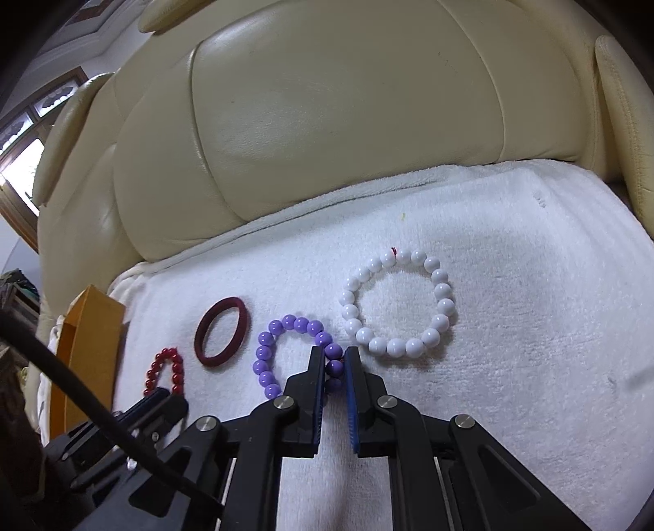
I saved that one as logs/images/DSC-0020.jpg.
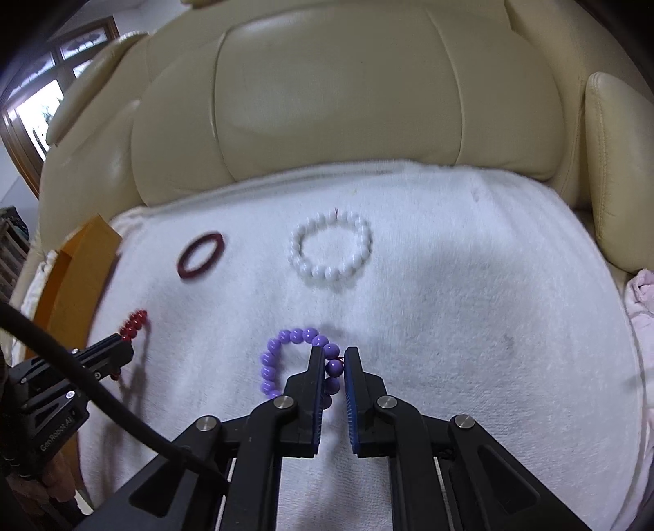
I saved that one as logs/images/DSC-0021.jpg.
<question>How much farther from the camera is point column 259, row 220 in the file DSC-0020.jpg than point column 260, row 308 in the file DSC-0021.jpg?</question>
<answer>53 mm.</answer>
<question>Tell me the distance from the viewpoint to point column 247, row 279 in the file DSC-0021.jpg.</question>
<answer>187 mm.</answer>
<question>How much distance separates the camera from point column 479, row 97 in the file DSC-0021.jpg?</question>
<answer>182 mm.</answer>
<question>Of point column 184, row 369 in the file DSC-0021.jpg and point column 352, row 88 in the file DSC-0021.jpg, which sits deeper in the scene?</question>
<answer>Point column 352, row 88 in the file DSC-0021.jpg.</answer>
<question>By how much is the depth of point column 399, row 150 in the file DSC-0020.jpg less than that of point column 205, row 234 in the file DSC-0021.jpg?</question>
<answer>41 mm.</answer>
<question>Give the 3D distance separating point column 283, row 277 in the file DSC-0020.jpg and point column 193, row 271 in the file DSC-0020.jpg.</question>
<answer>124 mm.</answer>
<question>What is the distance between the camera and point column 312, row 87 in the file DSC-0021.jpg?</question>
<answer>202 mm.</answer>
